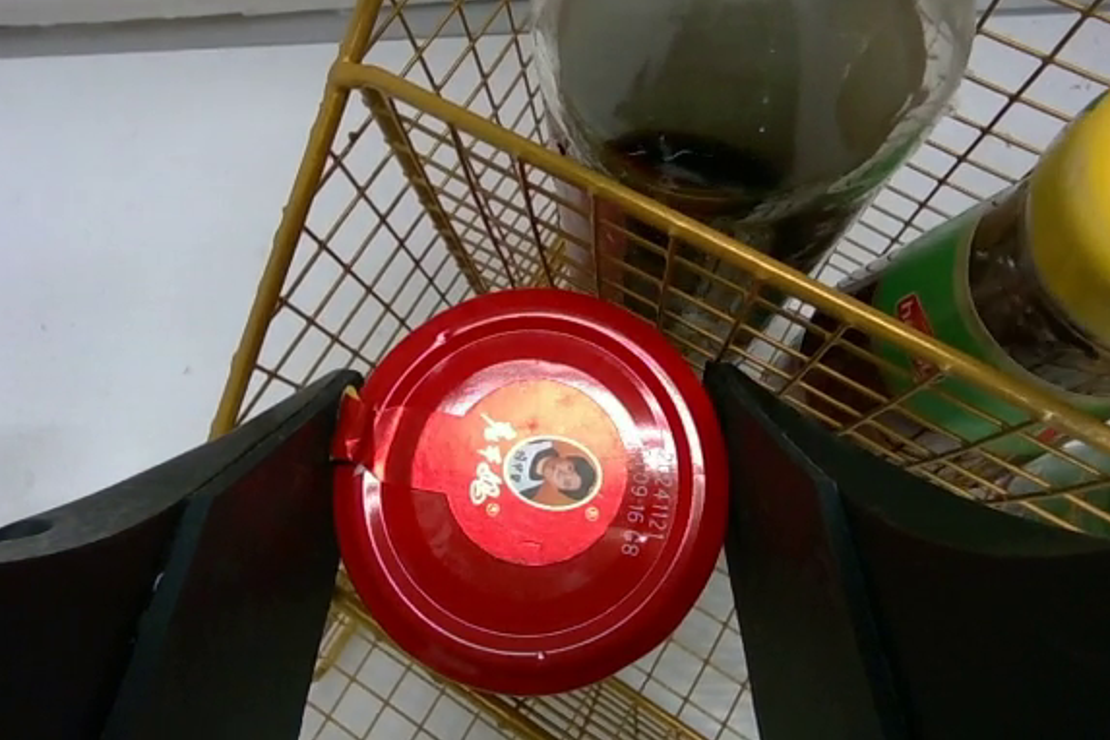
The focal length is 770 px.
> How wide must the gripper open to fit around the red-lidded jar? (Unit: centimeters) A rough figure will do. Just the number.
6
